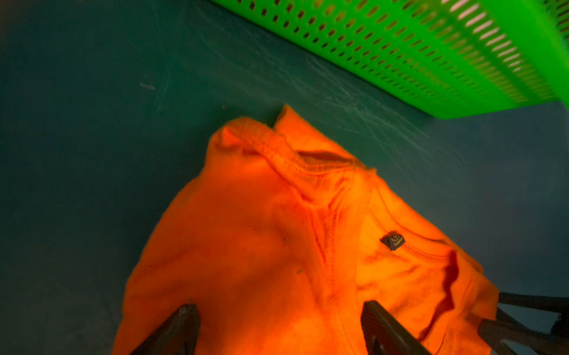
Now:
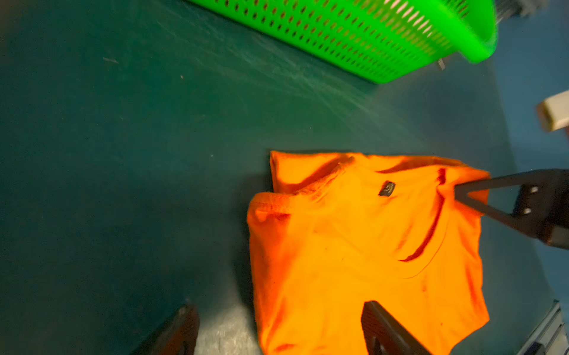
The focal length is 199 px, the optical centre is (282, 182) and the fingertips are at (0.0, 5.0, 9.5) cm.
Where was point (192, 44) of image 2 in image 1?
[239, 68]
